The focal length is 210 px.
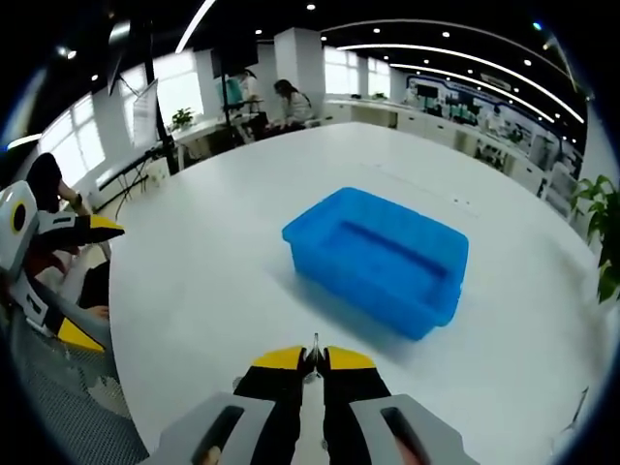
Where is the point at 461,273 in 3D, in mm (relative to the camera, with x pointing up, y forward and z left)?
(-23, 145, -132)

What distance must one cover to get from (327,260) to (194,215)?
27.8 cm

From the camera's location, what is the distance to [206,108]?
10.098ft

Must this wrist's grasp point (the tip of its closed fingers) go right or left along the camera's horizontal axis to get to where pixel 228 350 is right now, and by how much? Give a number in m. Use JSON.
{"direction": "left", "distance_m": 0.080}

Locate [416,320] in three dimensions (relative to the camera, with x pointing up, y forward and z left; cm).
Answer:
(-5.7, 13.9, -8.1)

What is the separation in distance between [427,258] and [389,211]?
7.3 centimetres

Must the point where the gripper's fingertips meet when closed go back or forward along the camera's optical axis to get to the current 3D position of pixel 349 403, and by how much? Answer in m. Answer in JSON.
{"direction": "back", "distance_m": 0.074}

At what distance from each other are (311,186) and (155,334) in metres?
0.338

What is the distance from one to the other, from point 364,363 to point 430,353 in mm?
115

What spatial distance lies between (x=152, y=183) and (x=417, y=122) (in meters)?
2.636

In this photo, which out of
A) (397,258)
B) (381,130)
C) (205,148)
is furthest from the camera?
(205,148)

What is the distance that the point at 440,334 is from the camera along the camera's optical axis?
0.512 ft

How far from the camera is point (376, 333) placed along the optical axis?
0.166 meters

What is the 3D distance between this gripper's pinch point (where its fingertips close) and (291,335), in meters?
0.052

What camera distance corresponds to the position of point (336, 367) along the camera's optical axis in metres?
0.076

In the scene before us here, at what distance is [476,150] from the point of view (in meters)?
2.767

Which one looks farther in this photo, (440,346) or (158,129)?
(158,129)

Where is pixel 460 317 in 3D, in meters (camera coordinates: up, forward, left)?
(-0.073, 0.165, -0.156)

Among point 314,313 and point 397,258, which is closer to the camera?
point 314,313

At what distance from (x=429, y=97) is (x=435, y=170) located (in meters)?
5.270

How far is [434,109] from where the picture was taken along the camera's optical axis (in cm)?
355.9

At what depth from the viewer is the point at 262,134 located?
6.786 feet

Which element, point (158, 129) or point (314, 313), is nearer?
point (314, 313)

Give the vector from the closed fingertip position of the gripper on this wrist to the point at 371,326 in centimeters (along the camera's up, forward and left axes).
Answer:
(-1.0, 4.6, -5.0)

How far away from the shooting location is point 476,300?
17.6 centimetres

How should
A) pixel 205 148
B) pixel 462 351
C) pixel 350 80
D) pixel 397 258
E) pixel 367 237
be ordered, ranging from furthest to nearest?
1. pixel 350 80
2. pixel 205 148
3. pixel 367 237
4. pixel 397 258
5. pixel 462 351

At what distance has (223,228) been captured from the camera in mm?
287
